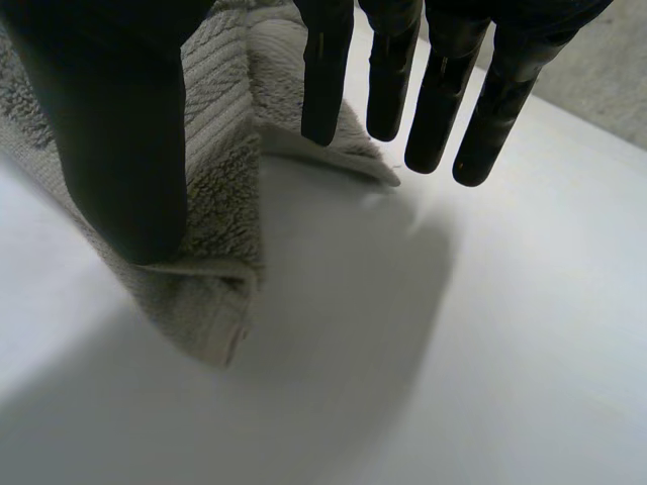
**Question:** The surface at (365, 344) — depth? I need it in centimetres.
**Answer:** Roughly 28.6 centimetres from the viewpoint.

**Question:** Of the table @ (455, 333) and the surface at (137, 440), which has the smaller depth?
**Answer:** The surface at (137, 440) is in front.

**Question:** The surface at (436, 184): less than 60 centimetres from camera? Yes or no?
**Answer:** yes

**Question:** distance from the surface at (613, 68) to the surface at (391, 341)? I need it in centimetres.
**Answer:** approx 49.9 centimetres

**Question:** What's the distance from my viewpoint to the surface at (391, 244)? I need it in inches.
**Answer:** Close to 13.5 inches.

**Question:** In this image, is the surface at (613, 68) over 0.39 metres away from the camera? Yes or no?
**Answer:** yes

